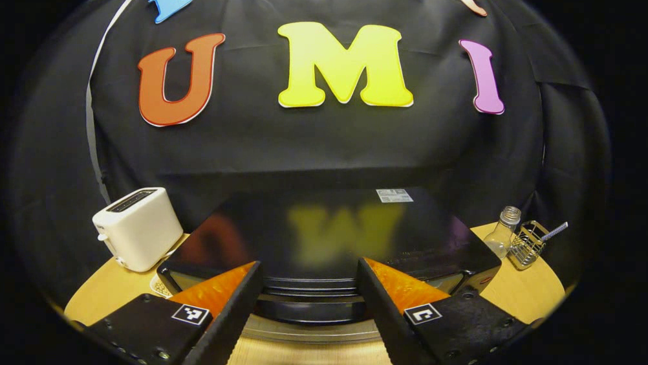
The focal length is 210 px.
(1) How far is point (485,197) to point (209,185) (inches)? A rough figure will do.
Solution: 32 in
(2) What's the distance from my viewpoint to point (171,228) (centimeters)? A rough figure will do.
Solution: 41 cm
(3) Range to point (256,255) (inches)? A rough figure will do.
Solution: 6 in
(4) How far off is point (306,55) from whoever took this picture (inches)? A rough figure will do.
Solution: 16 in
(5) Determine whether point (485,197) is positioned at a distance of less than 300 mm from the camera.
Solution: no
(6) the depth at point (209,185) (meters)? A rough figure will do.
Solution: 0.48 m
